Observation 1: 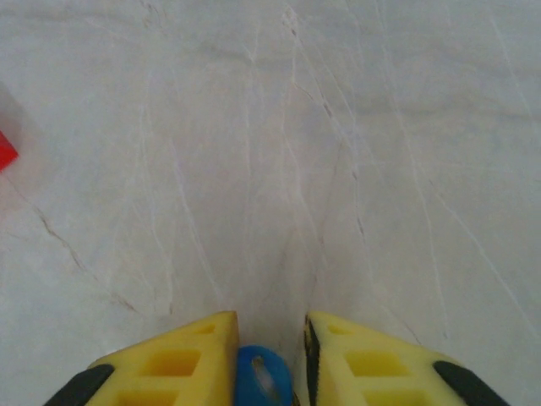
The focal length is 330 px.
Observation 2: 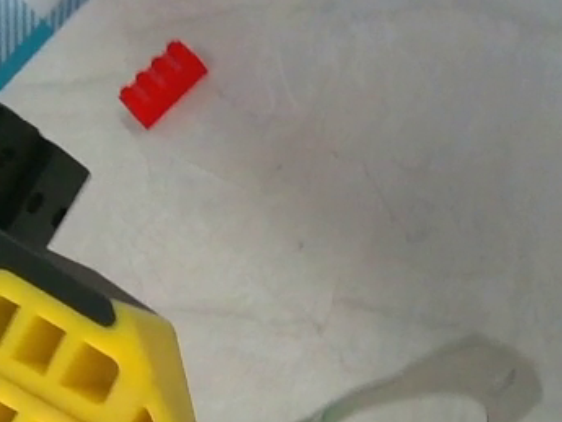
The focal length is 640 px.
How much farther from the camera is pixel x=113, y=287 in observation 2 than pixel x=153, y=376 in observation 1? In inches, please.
3.4 inches

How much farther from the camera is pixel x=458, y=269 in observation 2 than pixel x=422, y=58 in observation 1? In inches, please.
9.0 inches

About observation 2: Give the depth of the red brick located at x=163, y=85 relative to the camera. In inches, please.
~18.7 inches

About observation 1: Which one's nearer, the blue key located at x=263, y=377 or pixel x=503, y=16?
The blue key located at x=263, y=377

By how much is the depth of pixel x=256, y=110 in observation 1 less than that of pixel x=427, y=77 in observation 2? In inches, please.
11.5 inches

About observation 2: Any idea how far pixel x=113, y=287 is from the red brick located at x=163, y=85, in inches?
~13.8 inches

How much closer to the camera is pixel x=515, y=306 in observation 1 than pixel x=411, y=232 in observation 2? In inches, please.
10.5 inches

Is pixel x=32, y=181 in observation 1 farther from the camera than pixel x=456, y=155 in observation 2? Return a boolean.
False

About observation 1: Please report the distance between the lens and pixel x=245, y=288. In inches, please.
~3.8 inches

